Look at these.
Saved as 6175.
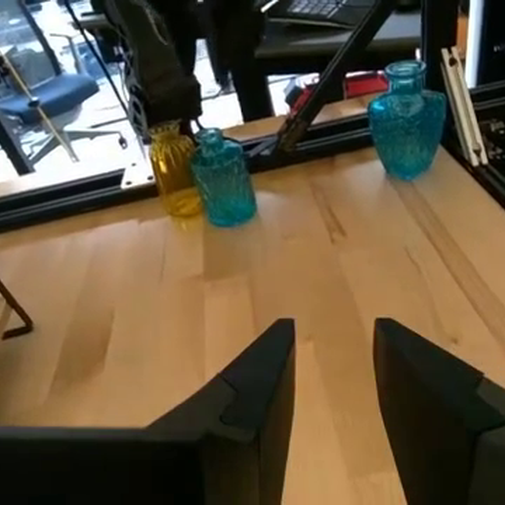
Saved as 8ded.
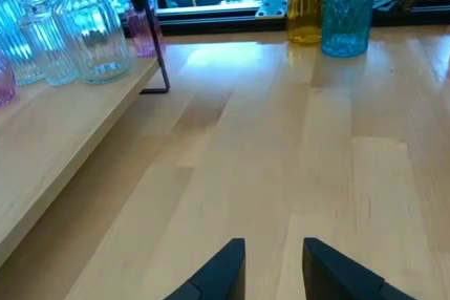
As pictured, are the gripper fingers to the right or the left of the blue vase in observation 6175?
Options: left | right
left
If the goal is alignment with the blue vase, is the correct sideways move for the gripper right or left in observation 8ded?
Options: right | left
right
